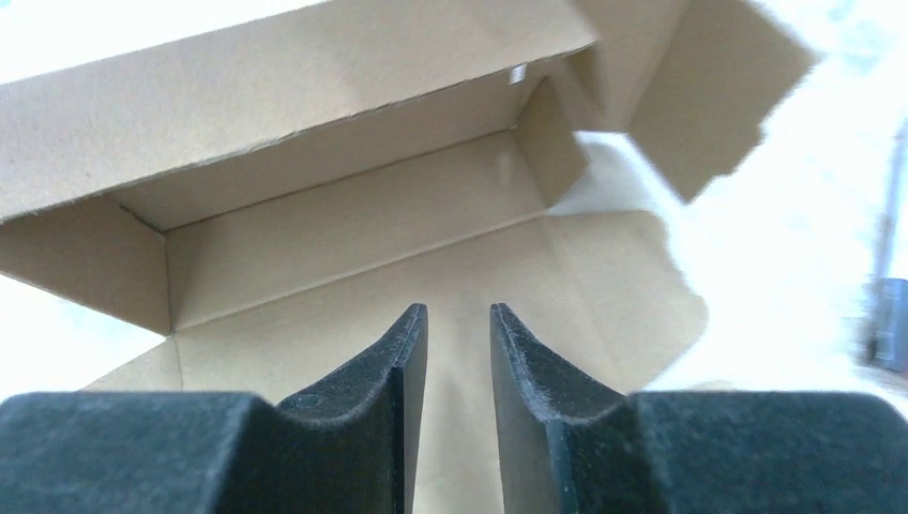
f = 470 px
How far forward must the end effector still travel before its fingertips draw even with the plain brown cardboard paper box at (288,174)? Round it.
Roughly 3 inches.
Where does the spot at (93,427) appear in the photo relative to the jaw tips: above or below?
Below.
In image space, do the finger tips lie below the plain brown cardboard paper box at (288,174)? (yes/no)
Yes.
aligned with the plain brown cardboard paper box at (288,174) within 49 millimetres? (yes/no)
No.
